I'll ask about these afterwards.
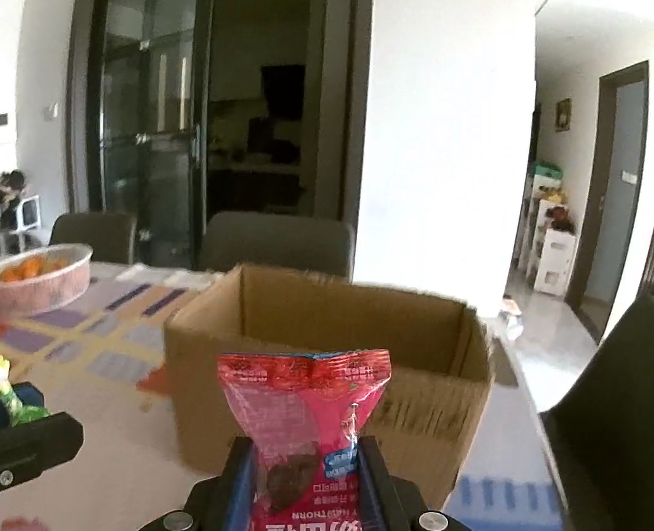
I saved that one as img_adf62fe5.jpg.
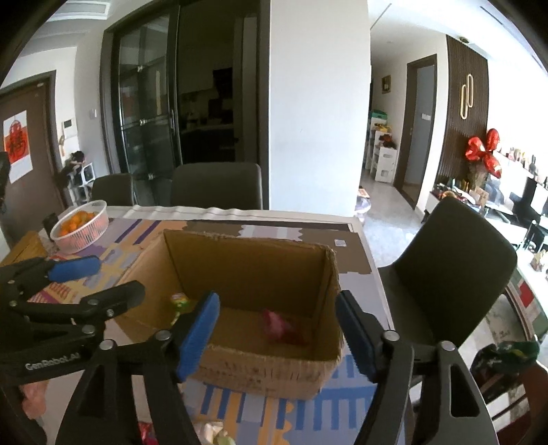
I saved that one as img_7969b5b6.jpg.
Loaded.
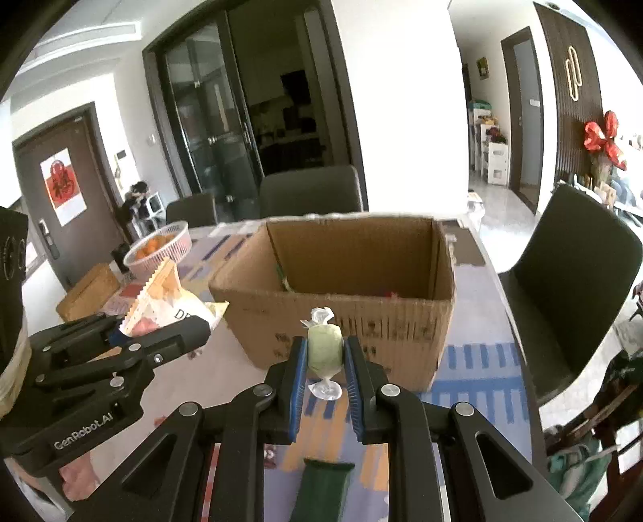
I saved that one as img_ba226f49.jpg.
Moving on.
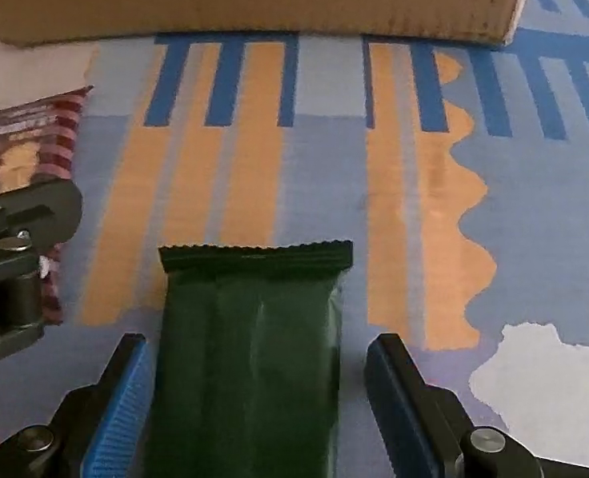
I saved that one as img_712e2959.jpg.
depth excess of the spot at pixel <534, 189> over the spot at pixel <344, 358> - 2 cm.
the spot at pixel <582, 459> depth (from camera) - 11 cm.
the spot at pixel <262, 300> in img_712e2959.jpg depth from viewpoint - 13 cm.
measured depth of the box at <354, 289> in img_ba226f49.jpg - 36 cm.
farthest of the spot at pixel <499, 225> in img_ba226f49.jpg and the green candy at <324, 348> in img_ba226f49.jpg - The spot at pixel <499, 225> in img_ba226f49.jpg.
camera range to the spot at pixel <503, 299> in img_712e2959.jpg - 13 cm.
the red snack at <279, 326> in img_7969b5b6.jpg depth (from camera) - 26 cm.
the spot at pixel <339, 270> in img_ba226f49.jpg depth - 35 cm.
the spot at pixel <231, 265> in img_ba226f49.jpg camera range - 27 cm.
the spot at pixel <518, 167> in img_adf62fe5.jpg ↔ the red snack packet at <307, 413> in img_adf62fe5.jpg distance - 144 cm.
